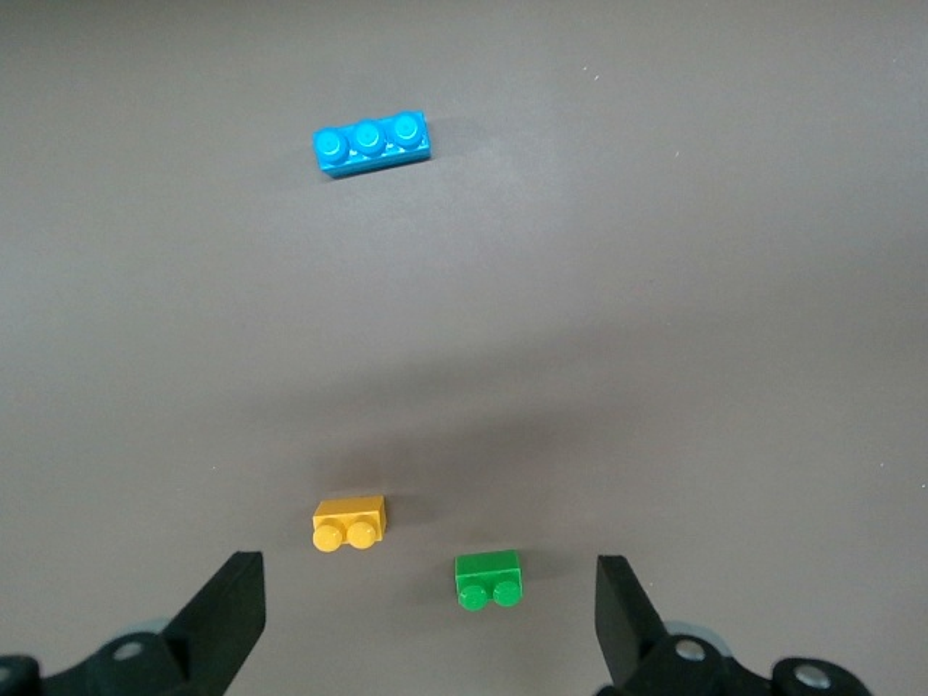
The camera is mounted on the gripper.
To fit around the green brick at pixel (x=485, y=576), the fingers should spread 4.5 cm.
